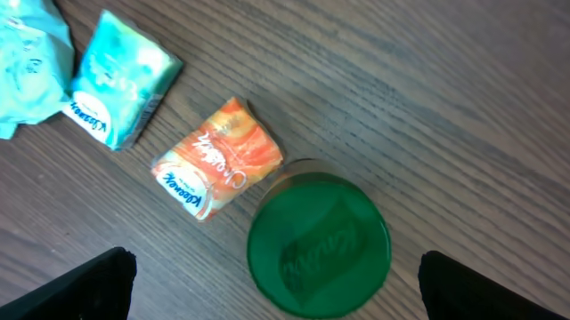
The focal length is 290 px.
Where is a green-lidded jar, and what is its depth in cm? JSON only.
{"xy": [318, 242], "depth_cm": 12.8}
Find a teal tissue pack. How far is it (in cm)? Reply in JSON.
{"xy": [120, 80], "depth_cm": 17.8}
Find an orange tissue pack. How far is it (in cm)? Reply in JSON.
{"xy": [218, 169], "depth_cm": 18.1}
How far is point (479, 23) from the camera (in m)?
0.194
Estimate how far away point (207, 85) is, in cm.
20.6
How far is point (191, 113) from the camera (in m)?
0.209
